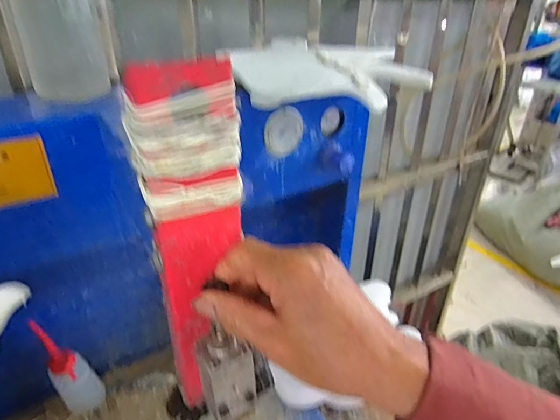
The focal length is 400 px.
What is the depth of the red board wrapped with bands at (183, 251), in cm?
27.3
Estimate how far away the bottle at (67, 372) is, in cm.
54.9
